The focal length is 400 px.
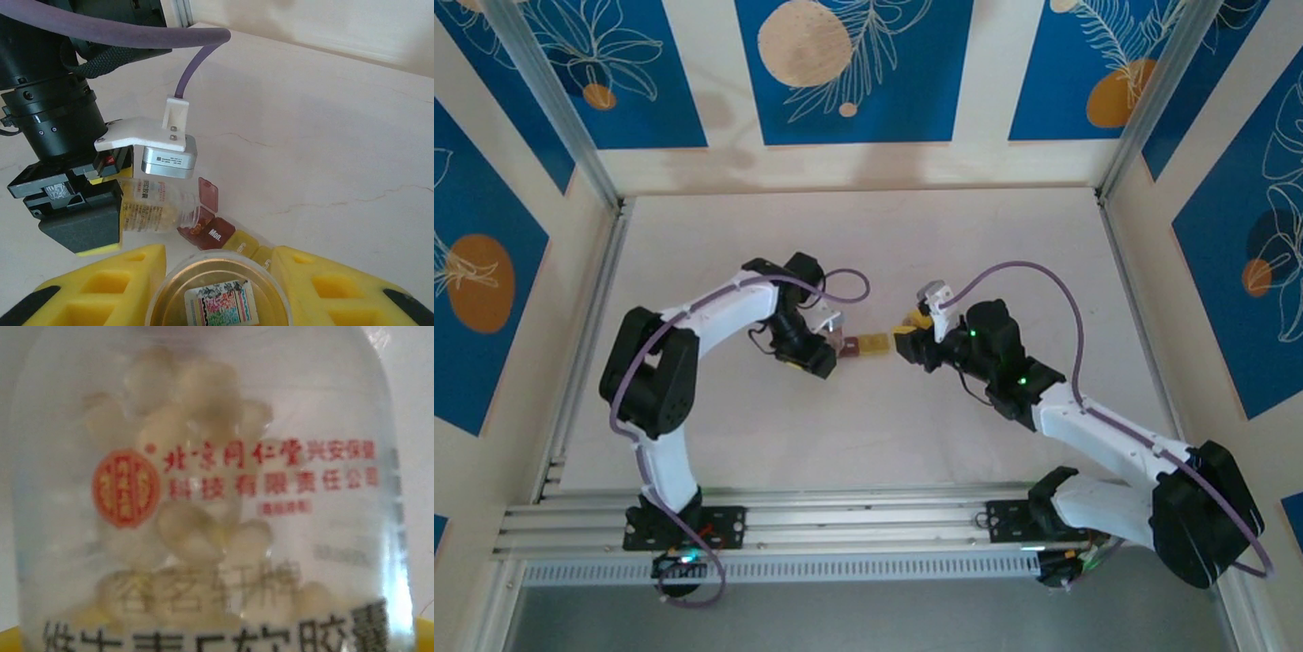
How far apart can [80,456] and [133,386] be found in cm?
1.3

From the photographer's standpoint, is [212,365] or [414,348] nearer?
[212,365]

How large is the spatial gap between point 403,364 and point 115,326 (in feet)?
0.339

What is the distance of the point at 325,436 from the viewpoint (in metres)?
0.061

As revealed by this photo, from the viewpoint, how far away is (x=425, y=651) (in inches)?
2.87

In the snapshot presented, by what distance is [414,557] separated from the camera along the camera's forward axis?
0.582 ft

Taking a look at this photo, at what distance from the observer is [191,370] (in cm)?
6.1

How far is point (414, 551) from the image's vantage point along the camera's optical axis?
0.577 feet

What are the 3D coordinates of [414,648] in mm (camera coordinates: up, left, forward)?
(-28, -35, 72)

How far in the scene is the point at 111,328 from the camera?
0.066 metres

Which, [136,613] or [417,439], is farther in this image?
[417,439]

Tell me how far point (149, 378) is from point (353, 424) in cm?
3.3

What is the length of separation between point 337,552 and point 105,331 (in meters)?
0.051

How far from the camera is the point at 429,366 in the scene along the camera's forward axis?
13.4 centimetres

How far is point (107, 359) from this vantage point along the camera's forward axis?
0.210 feet

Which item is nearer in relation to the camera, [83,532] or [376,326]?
[83,532]

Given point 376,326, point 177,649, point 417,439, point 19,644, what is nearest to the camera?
point 177,649

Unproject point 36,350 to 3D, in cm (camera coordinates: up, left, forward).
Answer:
(3.4, 4.4, 9.7)

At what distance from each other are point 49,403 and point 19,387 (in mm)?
43

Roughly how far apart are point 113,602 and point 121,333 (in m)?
0.042

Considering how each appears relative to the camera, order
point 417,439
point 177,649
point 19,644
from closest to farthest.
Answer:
point 177,649, point 19,644, point 417,439

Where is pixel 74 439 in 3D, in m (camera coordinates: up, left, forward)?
(0.008, 0.022, 0.062)

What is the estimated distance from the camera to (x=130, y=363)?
6.3cm
